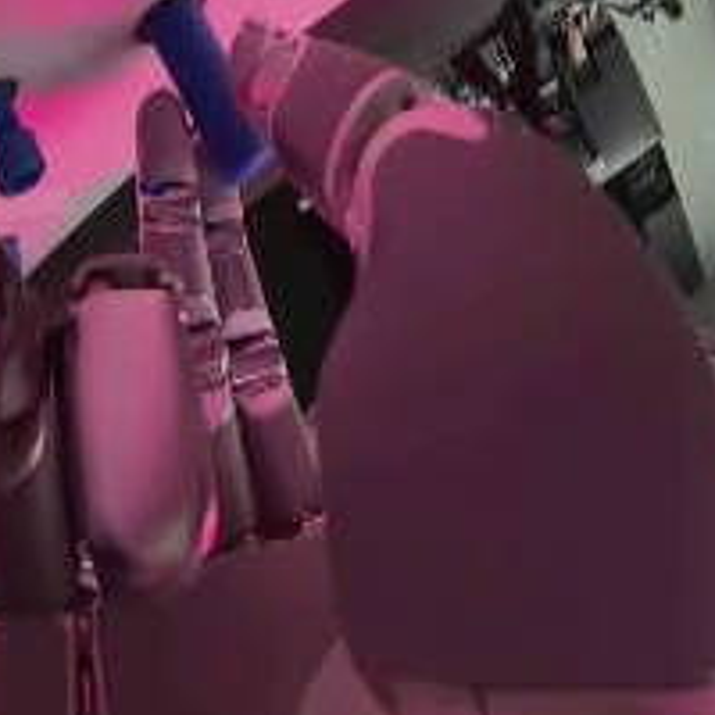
Input: Using depth, how far is point (130, 87) from the small blue peg @ (198, 80)?
1. 5 centimetres
2. 9 centimetres
Output: 1
Input: In three-dimensional space, how far apart are point (48, 194) and point (1, 151)?
1. 10 centimetres
2. 5 centimetres
Output: 1
Input: Which one is closer up, point (1, 151) or point (76, 73)?
1. point (76, 73)
2. point (1, 151)
Output: 2
Input: Point (48, 194) — depth?
1. 17 centimetres
2. 32 centimetres
Output: 1
Input: In this picture, how far from the camera is the small blue peg @ (198, 80)?
1. 2 centimetres
2. 6 centimetres
3. 3 centimetres
4. 11 centimetres
Output: 4
